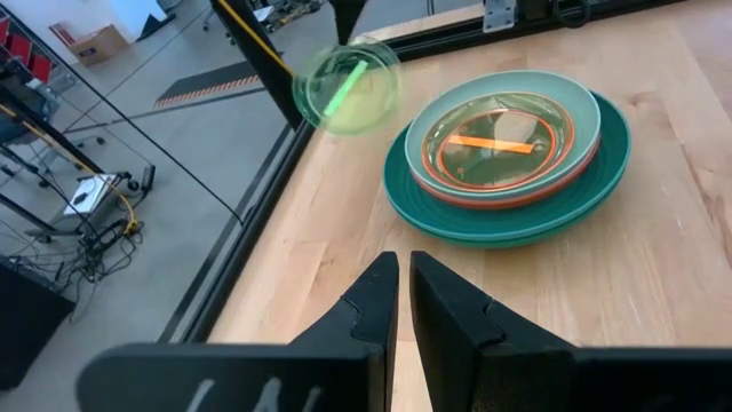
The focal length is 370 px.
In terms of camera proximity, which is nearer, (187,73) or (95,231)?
(95,231)

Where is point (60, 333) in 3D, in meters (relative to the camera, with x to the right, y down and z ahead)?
(-1.744, 0.698, 2.068)

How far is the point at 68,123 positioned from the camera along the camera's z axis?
14.436ft

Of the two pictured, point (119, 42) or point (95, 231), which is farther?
point (119, 42)

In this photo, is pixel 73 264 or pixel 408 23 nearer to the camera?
pixel 408 23

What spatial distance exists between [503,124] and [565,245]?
0.156m

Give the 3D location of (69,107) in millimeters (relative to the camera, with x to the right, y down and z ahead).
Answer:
(-3795, -1301, 4636)

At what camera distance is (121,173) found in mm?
2887

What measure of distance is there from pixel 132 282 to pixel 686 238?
2.519 meters

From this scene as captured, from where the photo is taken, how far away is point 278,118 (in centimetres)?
287.1

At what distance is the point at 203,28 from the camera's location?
5.283m

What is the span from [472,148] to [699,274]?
231mm

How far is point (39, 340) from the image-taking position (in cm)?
203.2

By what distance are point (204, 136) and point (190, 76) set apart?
68.21 inches

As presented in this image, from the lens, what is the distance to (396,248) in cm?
42.1

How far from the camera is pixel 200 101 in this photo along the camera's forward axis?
3721 millimetres

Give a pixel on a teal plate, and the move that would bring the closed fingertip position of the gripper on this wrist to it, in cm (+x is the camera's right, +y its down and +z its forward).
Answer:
(595,172), offset (20.0, -5.4, 23.3)

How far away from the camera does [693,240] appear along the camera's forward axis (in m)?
0.313
